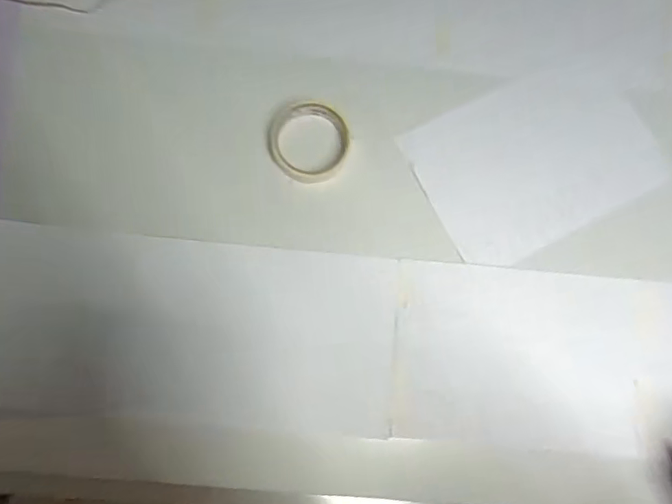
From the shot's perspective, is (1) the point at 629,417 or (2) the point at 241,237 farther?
(2) the point at 241,237

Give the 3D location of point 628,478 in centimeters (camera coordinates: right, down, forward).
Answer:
(31.1, 24.1, 57.1)

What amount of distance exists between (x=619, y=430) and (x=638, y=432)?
1.7cm

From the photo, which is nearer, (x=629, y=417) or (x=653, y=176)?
(x=629, y=417)

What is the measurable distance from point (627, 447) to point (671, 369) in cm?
9.6

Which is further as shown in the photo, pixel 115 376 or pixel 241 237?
pixel 241 237

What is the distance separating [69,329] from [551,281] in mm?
547

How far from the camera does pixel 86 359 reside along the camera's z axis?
590 millimetres

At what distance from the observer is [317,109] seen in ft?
1.913

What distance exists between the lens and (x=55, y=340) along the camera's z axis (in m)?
0.571

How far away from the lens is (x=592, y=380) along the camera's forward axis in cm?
58.7

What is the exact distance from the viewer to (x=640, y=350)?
573 millimetres

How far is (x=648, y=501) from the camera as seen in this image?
1.843ft

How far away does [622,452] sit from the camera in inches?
22.65

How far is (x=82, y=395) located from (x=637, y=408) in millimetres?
613

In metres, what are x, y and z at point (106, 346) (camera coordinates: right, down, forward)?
(-0.271, 0.111, 0.602)

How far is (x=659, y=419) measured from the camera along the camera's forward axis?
0.569 m

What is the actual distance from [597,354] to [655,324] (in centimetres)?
6.7

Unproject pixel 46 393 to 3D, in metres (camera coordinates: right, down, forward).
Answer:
(-0.321, 0.155, 0.562)

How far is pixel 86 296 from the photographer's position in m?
0.591

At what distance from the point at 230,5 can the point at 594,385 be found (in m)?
0.609
